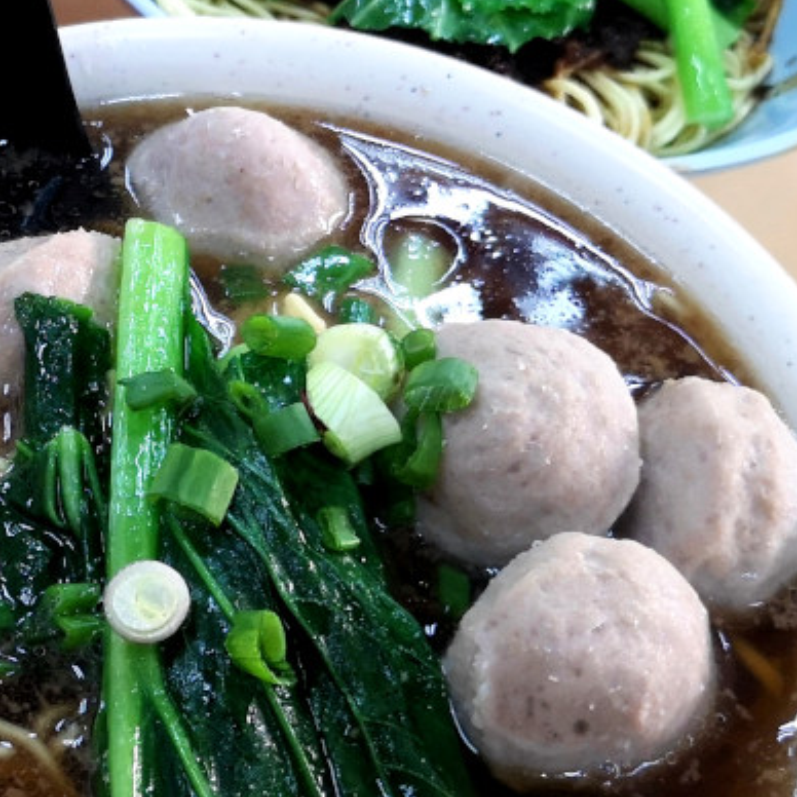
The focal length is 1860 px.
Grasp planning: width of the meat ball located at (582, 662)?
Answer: The meat ball located at (582, 662) has a width of 0.036 m.
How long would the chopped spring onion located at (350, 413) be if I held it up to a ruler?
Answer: At full length, the chopped spring onion located at (350, 413) measures close to 0.015 m.
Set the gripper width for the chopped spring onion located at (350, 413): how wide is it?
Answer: A gripper closing on the chopped spring onion located at (350, 413) needs an opening of about 0.010 m.
